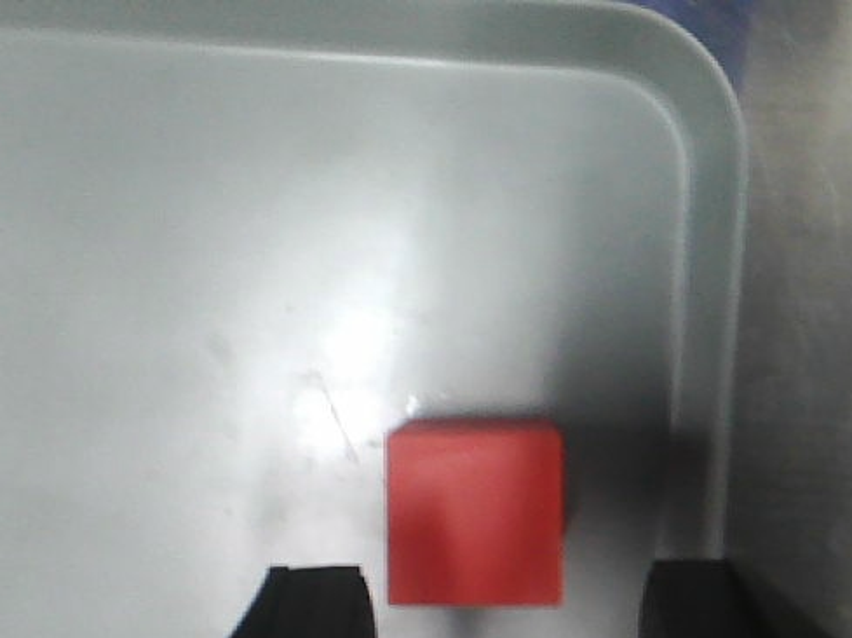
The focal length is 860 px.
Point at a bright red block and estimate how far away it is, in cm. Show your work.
Position in the image: (476, 487)
Edges: (389, 513), (563, 513)
Apparent span = 563 - 389 = 174 px
Real span ~ 3.3 cm
Distance from the camera = focal length * real span / apparent span = 860 * 3.3 / 174 = 16.3 cm
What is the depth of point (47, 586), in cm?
20.4
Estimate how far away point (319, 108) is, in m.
0.195
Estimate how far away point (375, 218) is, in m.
0.197
